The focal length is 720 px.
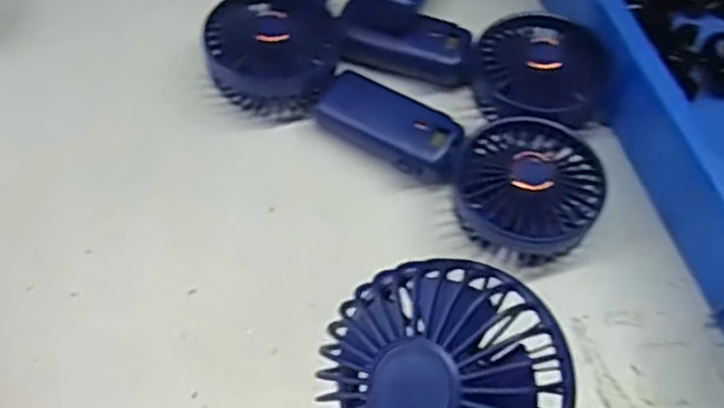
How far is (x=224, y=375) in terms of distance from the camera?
39.2 cm

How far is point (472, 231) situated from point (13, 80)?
32.0cm

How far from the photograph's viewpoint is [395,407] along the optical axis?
23.6cm

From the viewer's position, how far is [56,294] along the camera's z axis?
1.343 ft

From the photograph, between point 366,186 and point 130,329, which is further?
point 366,186

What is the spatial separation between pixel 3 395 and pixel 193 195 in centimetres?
15.2

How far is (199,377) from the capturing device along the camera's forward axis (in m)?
0.39

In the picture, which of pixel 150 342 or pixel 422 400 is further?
pixel 150 342

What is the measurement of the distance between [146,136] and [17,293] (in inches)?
5.00

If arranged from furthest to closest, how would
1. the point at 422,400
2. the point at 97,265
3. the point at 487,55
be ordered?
the point at 487,55 → the point at 97,265 → the point at 422,400

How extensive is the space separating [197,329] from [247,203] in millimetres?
85

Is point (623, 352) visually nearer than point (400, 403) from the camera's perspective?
No

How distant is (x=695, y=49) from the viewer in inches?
20.51

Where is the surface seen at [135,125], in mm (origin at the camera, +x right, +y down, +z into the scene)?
(-150, -52, 479)

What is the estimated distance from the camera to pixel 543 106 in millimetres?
460

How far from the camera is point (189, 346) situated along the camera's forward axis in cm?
39.7

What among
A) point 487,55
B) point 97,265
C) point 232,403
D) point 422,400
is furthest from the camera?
point 487,55

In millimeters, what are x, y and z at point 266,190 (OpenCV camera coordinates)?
(-60, -9, 453)

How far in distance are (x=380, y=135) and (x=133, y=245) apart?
0.533ft

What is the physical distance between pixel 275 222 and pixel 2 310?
0.522 ft

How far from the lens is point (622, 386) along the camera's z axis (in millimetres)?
403

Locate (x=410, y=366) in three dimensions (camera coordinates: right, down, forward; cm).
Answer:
(1.6, 5.3, 23.7)

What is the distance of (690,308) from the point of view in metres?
0.43
